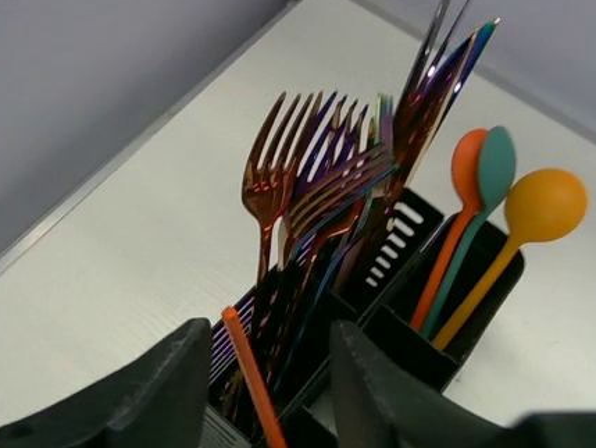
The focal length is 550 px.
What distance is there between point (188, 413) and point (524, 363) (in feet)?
1.068

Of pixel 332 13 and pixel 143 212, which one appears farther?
pixel 332 13

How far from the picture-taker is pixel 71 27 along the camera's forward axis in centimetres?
36.2

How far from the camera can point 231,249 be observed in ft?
1.267

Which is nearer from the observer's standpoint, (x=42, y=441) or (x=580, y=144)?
(x=42, y=441)

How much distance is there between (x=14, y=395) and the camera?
0.309m

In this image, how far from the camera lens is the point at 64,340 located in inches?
13.05

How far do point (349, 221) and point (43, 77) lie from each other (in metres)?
0.250

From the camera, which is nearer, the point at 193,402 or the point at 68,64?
the point at 193,402

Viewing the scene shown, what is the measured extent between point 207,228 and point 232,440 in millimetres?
192

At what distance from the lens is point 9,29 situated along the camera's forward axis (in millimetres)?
322

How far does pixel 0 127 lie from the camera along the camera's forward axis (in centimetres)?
35.3

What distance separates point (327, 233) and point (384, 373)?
14.2 centimetres

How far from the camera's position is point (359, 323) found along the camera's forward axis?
0.822ft

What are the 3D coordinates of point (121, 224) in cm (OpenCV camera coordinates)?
(-12.4, 0.1, 38.2)

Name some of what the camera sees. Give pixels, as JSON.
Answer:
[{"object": "black mesh caddy", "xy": [402, 323]}, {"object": "thin orange stick", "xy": [264, 413]}]

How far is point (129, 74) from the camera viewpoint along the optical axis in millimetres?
440

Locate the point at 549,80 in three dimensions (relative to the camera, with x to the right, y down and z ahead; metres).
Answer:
(0.242, -0.137, 0.535)
